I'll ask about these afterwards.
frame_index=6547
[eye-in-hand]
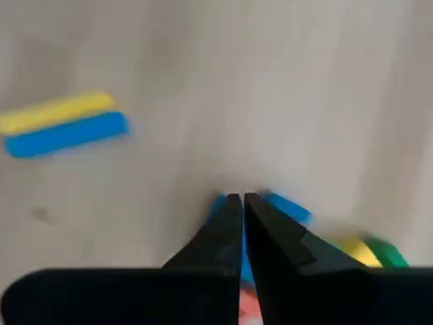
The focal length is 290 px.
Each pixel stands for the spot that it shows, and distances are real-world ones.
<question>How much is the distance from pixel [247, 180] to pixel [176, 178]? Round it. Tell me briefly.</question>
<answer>Around 2 inches.</answer>
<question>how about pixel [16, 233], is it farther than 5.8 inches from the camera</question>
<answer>yes</answer>
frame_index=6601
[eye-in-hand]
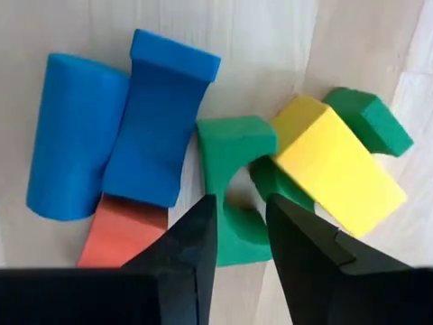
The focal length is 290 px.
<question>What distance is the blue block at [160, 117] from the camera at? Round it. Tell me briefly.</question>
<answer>I'd estimate 4 inches.</answer>
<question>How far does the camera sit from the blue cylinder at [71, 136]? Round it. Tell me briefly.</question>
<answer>4 inches, roughly.</answer>
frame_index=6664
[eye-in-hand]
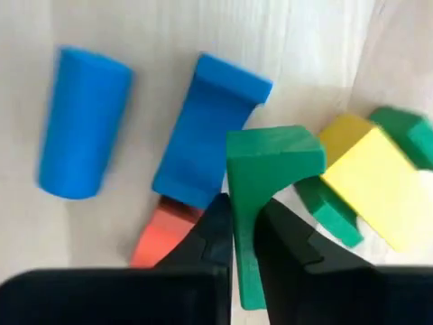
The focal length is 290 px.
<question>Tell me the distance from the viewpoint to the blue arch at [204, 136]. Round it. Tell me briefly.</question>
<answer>The depth is 5 inches.</answer>
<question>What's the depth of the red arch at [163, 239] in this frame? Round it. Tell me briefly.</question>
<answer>6 inches, roughly.</answer>
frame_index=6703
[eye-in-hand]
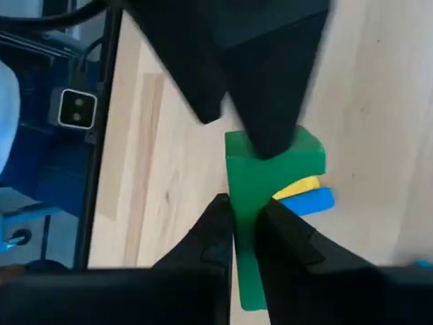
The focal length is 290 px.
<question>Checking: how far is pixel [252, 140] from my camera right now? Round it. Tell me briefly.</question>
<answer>Pixel [252, 140] sits about 3 inches away.</answer>
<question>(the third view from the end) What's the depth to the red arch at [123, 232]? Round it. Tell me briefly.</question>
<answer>5 inches, roughly.</answer>
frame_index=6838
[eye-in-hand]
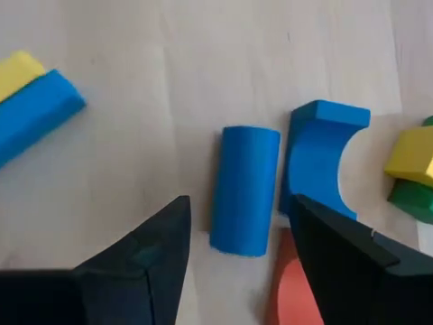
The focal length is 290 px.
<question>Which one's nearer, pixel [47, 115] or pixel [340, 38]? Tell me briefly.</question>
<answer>The closer one is pixel [47, 115].</answer>
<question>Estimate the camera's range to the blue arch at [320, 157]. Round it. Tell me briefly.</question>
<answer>6 inches from the camera.</answer>
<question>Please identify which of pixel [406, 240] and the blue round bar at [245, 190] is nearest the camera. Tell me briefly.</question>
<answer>Should be the blue round bar at [245, 190].</answer>
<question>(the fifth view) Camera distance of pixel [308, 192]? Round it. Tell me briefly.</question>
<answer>It's about 6 inches away.</answer>
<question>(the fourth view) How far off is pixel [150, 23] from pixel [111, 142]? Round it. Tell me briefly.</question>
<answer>Best guess: 11 inches.</answer>
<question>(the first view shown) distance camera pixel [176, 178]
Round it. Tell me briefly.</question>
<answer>It's roughly 9 inches from the lens.</answer>
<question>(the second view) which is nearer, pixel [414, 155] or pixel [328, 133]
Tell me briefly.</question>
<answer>The nearer one is pixel [328, 133].</answer>
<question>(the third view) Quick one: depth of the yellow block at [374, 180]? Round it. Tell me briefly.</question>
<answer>About 5 inches from the camera.</answer>
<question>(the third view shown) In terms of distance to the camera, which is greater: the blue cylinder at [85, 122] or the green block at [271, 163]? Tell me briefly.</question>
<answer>My answer is the blue cylinder.</answer>
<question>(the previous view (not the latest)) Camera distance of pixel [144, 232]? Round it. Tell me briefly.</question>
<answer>Roughly 13 inches from the viewpoint.</answer>
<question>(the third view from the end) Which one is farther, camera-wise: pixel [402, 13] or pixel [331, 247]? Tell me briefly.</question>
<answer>That's pixel [402, 13].</answer>
